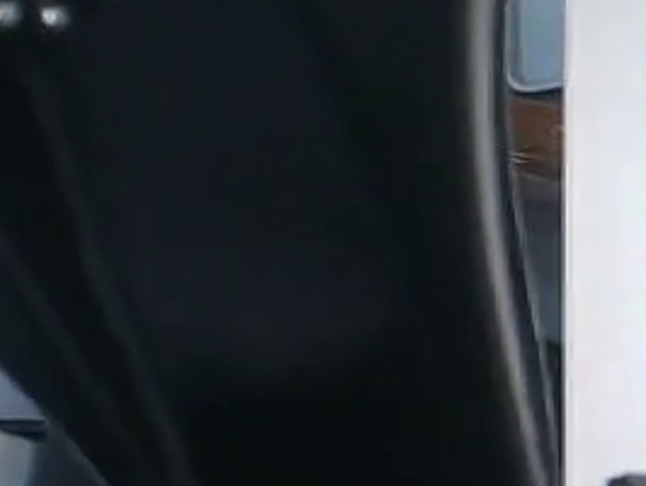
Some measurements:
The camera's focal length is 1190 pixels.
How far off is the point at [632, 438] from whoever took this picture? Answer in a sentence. The point at [632, 438] sits 31.2 centimeters from the camera.
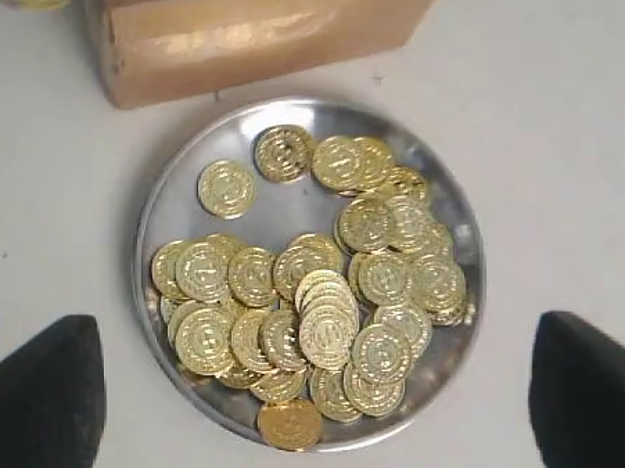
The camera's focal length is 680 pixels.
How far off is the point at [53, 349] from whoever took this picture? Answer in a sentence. The point at [53, 349] sits 10.3 centimeters from the camera.
